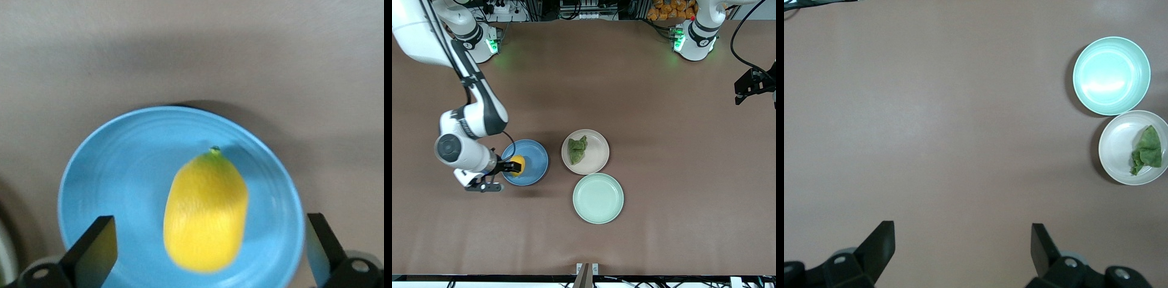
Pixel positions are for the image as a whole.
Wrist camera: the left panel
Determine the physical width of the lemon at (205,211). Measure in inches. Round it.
Approx. 2 inches.
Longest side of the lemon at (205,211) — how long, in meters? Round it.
Approx. 0.09 meters.
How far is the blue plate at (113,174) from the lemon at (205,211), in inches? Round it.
Approx. 4 inches.
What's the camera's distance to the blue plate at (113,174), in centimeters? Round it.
Approx. 27 centimeters.
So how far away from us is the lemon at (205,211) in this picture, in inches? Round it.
Approx. 8 inches.
